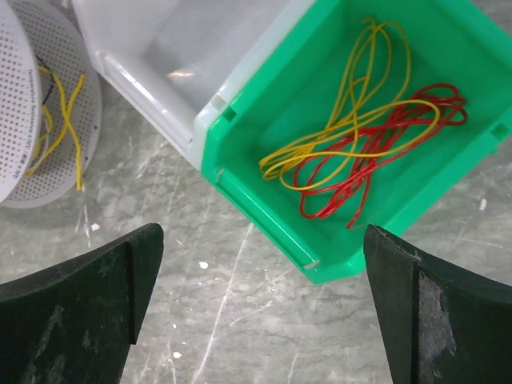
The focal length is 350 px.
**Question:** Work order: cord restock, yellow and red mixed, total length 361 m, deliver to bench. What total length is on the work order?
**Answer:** 361 m

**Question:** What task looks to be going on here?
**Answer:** Probably sorting or moving cords between containers.

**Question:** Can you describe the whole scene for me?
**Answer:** A wrist or gripper camera looks down at a gray, marbled surface with dark gripper fingers at the bottom corners. A green bin holding yellow and red cords sits next to a white bin. A round, perforated white container at the left edge has more yellow cord in it.

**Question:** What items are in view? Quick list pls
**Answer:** A green bin, a white bin, a round perforated white container, yellow and red cords, and two dark gripper fingers.

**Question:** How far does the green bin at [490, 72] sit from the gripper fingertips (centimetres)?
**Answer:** Roughly 15.0 cm.

